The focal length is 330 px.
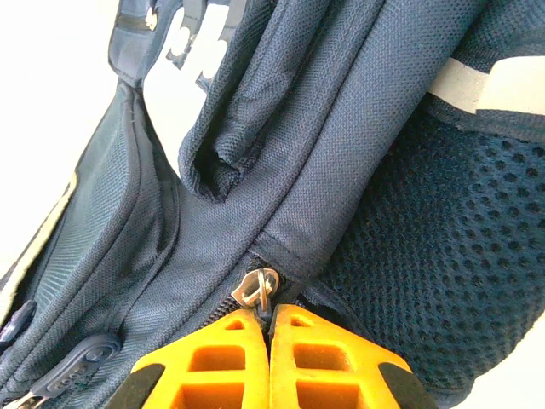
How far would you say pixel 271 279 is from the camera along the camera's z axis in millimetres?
92

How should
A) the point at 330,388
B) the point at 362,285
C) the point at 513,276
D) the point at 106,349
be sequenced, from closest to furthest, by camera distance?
the point at 330,388 < the point at 513,276 < the point at 362,285 < the point at 106,349

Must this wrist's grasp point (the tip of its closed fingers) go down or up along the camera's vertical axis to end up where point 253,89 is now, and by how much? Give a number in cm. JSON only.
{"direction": "up", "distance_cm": 6.7}

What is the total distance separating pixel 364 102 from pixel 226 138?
39 mm

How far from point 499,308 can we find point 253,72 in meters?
0.09

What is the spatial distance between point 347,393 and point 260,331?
2.4cm

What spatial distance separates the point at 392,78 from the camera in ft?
0.28

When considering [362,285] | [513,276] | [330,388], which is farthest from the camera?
[362,285]

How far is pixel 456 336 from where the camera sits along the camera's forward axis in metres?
0.09

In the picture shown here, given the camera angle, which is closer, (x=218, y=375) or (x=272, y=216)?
(x=218, y=375)

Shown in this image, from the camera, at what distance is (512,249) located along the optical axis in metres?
0.08

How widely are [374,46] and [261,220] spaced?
0.05 meters

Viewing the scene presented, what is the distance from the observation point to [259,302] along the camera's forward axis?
0.296ft

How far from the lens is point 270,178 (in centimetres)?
9.5

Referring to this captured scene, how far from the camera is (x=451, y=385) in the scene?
92mm

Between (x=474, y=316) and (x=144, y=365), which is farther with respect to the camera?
(x=474, y=316)

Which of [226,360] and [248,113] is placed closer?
[226,360]

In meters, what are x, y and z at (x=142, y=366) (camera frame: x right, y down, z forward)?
(-0.025, 0.031, 0.062)

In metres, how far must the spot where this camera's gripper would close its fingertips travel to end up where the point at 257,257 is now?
0.02

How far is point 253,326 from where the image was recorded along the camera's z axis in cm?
7.9

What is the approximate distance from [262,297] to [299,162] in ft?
0.12

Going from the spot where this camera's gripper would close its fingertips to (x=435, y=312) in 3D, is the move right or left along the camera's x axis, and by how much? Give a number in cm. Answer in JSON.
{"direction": "right", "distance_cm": 4.5}

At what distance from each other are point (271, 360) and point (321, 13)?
0.08 metres

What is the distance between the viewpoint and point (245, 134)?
0.311 ft

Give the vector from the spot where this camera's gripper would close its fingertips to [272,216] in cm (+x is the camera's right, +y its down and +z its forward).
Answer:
(-0.2, -3.2, 0.2)

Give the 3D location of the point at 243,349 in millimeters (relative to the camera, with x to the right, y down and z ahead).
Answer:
(-7, 31, 70)

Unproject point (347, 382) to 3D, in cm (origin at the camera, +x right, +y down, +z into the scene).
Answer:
(1.3, 3.2, 5.9)
